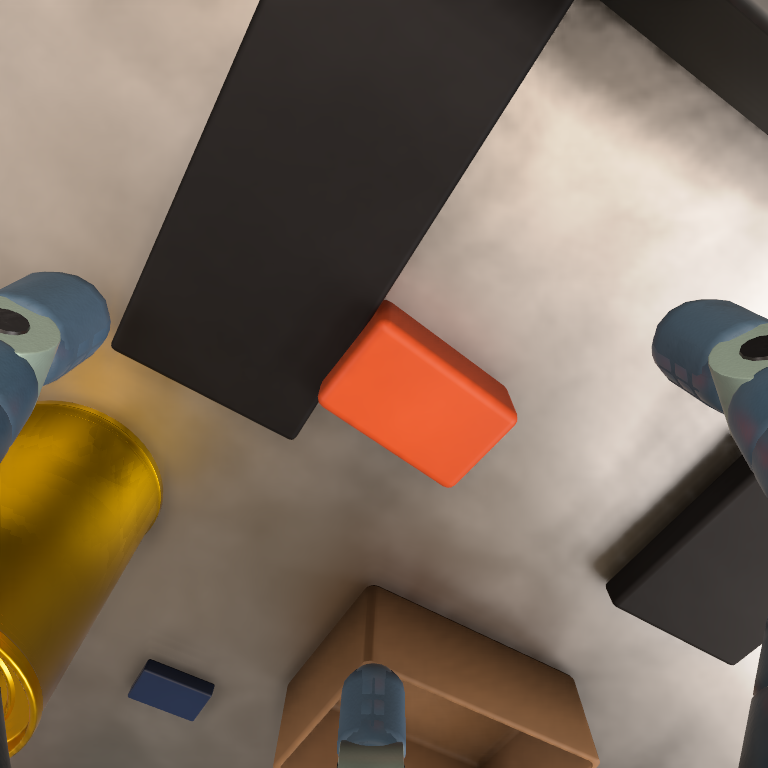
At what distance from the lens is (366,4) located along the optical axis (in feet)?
0.417

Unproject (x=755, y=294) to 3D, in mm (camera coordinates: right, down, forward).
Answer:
(108, -26, 167)

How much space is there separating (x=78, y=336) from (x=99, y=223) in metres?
0.070

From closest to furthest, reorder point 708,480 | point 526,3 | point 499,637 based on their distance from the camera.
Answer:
point 526,3
point 708,480
point 499,637

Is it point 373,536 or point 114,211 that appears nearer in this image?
point 114,211

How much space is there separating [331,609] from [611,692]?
0.410 ft

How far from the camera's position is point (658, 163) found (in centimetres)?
15.2

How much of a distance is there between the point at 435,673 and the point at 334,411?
0.338 ft

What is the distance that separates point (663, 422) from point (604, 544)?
52mm

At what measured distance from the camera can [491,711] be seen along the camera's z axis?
0.197 m

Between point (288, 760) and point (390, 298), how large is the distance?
177mm

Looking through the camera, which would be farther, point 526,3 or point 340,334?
point 340,334

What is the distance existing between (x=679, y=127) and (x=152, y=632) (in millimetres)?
250

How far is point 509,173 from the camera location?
0.153 metres

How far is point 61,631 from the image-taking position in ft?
0.456

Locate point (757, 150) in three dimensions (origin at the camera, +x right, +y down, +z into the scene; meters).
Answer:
(0.098, -0.061, 0.150)

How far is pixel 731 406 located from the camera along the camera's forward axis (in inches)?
3.58

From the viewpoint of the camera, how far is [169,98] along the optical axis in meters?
0.147

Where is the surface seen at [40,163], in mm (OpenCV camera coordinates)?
(-92, -59, 154)

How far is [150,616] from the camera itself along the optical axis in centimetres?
22.7

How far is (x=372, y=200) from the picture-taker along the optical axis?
0.145 m

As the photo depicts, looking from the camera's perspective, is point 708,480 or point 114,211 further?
point 708,480

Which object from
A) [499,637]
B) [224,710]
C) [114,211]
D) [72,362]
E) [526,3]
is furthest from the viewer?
[224,710]
